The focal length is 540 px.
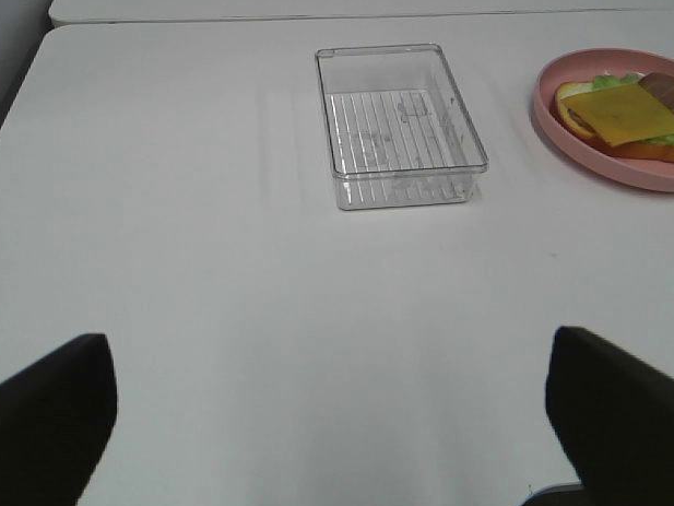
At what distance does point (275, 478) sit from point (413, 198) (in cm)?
25.8

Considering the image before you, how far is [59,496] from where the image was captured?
10.0cm

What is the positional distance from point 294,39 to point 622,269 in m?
0.45

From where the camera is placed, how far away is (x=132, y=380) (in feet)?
1.25

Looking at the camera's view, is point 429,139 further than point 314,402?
Yes

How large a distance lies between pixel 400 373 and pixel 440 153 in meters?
0.24

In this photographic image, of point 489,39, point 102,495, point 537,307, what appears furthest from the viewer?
point 489,39

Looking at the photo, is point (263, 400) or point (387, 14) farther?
point (387, 14)

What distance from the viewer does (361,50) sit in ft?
1.82

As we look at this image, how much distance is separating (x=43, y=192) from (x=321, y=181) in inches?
9.92

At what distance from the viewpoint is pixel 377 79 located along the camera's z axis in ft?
1.91

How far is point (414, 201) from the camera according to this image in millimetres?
487

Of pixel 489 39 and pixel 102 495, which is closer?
pixel 102 495

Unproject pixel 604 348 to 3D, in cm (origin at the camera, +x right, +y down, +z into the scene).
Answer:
(5.2, 1.8, 10.7)

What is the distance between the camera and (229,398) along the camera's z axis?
374mm

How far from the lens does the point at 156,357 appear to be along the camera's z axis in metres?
0.39

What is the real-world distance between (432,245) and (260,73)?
298 millimetres

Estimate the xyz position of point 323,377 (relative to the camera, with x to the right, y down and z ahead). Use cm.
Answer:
(-0.9, 8.8, 38.6)

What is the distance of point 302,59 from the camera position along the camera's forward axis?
0.63 metres

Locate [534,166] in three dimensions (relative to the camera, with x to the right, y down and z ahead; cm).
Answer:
(19.2, -8.4, 52.5)

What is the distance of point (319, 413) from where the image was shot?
370mm

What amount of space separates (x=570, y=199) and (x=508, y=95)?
0.519ft

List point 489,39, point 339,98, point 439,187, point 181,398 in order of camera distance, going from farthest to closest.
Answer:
point 489,39
point 339,98
point 439,187
point 181,398
